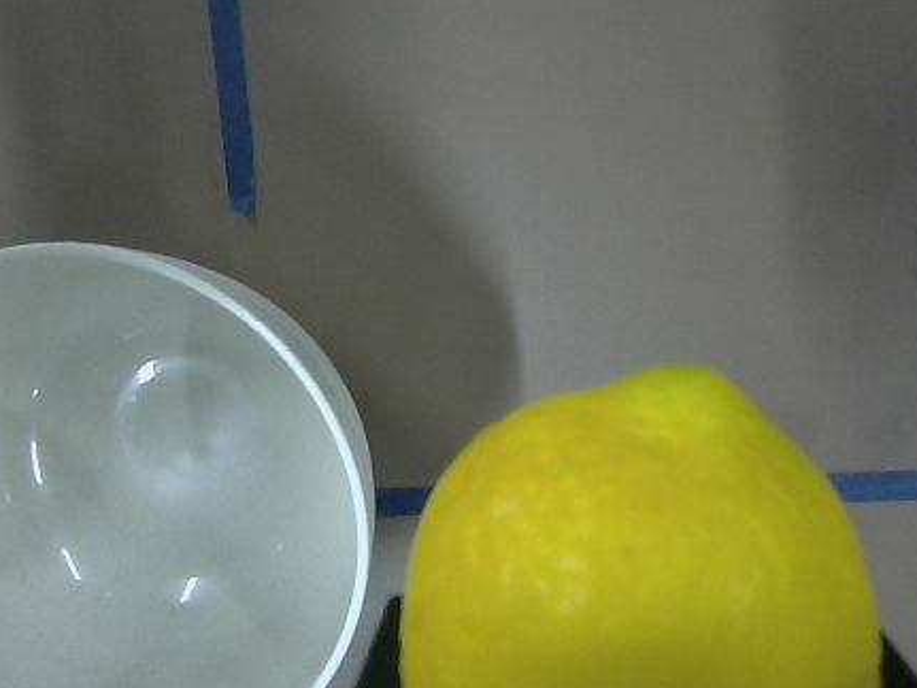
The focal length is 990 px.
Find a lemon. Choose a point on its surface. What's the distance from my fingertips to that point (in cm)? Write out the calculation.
Where the fingertips would meet: at (617, 642), depth: about 16.0 cm
Lemon: at (641, 603), depth: about 11.7 cm
Forward = object depth - fingertip depth = 11.7 - 16.0 = -4.3 cm
Right of the fingertips: about 0.0 cm
Down from the fingertips: about -2.0 cm
Distance = sqrt(forward^2 + right^2 + down^2) = sqrt((-4.3)^2 + 0.0^2 + (-2.0)^2) = 4.7 cm
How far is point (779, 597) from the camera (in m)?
0.119
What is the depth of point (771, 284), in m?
0.305
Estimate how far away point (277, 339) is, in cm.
24.7
